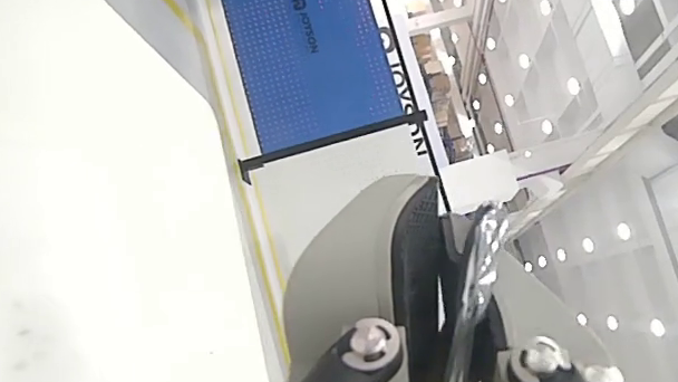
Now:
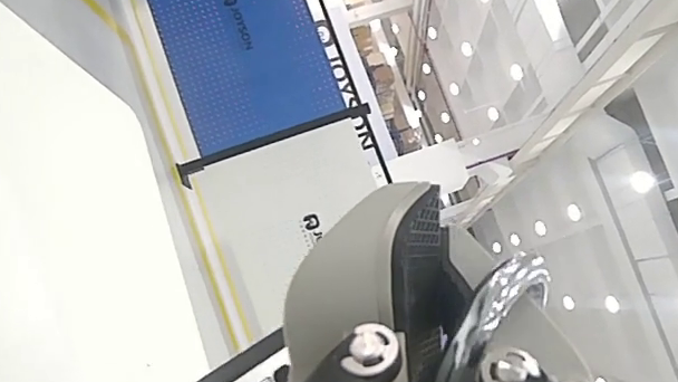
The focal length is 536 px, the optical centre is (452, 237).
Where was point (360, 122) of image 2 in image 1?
[415, 128]
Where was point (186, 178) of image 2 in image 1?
[247, 174]
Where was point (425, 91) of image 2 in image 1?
[480, 100]
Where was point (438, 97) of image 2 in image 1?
[493, 108]
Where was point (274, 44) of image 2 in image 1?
[338, 48]
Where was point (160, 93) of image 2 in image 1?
[226, 91]
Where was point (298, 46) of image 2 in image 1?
[361, 51]
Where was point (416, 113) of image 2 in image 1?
[470, 122]
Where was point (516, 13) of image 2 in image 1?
[577, 27]
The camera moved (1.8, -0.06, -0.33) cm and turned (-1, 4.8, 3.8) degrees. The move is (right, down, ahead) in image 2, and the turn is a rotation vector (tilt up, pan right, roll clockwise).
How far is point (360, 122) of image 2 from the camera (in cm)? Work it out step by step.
In image 1: (415, 128)
Lens distortion: small
Corrected for the turn = (415, 128) rotated by (1, -4.8, -3.8) degrees = (362, 121)
Shift in x = 362 − 360 = 2 px, too small to triangulate
Estimated depth ≈ 332.9 cm
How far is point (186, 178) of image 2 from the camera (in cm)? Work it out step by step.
In image 1: (247, 174)
Lens distortion: small
Corrected for the turn = (247, 174) rotated by (1, -4.8, -3.8) degrees = (189, 178)
Shift in x = 189 − 186 = 3 px, too small to triangulate
Estimated depth ≈ 321.1 cm
